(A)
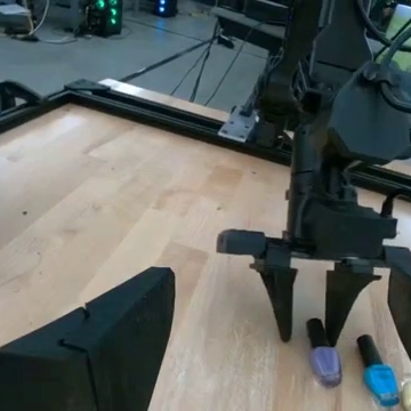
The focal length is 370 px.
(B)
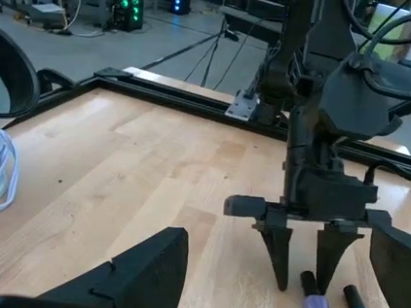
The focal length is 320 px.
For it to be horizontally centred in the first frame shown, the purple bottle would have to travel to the left.
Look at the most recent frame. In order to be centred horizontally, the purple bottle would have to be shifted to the left.
